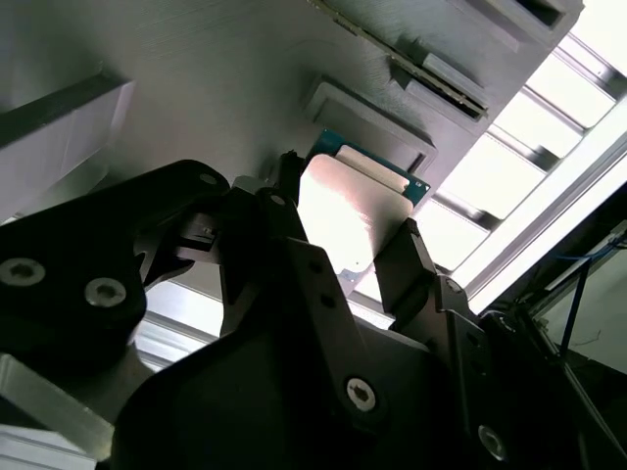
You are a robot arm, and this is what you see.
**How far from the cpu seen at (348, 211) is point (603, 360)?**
About 1580 mm.

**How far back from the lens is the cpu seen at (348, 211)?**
About 143 mm.

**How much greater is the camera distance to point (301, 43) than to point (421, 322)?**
About 40 mm.

